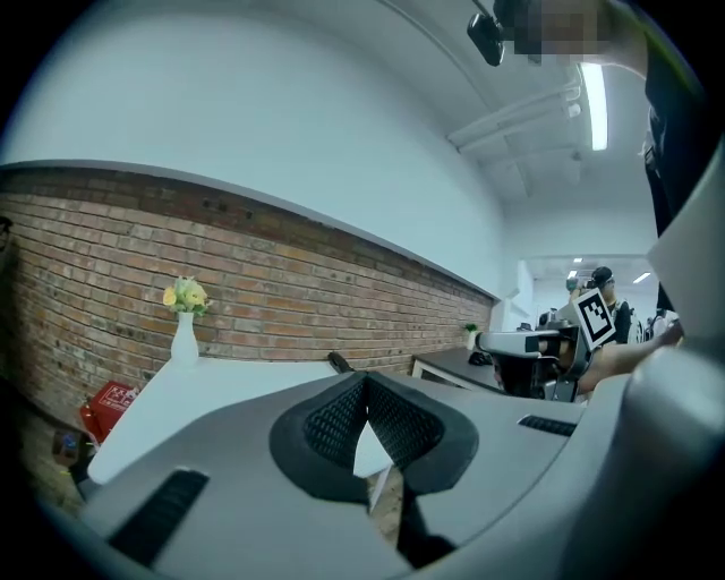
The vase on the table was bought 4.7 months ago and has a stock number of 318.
What's the depth of the spot at [437, 264] in this frame? approximately 109.9 cm
Give me the range from the camera to the point at [341, 364]. approximately 72.0 cm
Please tell me whether the spot at [238, 280] or the spot at [376, 360] is farther from the camera. the spot at [376, 360]
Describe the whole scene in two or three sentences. The view is from a grey gripper with two black textured fingers, in a room whose wall is brick below and white above. A white vase of yellow flowers stands on a white table, with red objects on the floor to its left. On the right are a person close to the camera, another device carrying a black-and-white square marker, and more people further back under bright ceiling lights.
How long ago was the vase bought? 4.7 months ago
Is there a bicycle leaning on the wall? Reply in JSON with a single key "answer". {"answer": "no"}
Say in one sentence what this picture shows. A fisheye view over a gripper with black textured fingers shows a white table with a vase of flowers beside a brick wall, with people in the room to the right.
